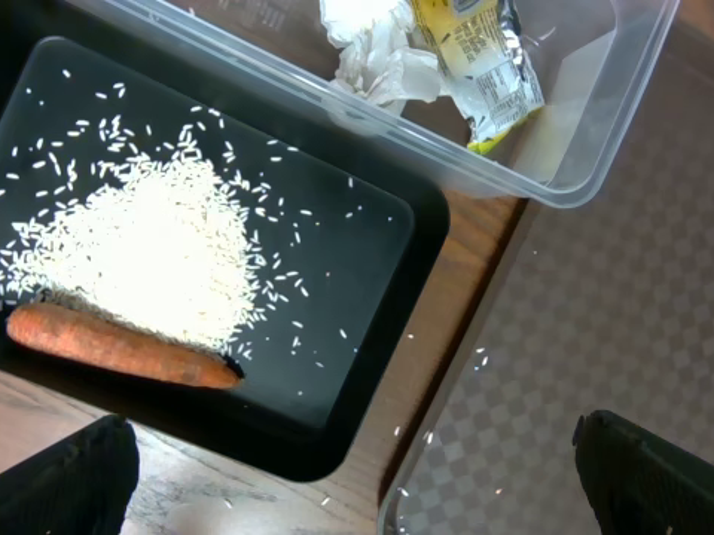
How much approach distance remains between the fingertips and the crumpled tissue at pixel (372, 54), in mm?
216 mm.

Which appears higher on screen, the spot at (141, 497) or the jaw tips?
The jaw tips.

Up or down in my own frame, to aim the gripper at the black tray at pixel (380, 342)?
Down.

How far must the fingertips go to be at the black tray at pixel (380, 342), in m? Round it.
0.21 m.

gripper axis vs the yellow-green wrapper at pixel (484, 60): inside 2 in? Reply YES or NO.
NO.

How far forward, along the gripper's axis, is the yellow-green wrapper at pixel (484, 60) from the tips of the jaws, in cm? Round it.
24 cm.

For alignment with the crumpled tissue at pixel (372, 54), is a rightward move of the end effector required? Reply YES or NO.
YES.

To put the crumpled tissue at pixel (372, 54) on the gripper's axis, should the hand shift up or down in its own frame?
Up.

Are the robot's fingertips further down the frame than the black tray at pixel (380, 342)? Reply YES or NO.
YES.

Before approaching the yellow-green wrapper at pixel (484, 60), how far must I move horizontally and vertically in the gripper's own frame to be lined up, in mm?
Right 77 mm, up 58 mm.

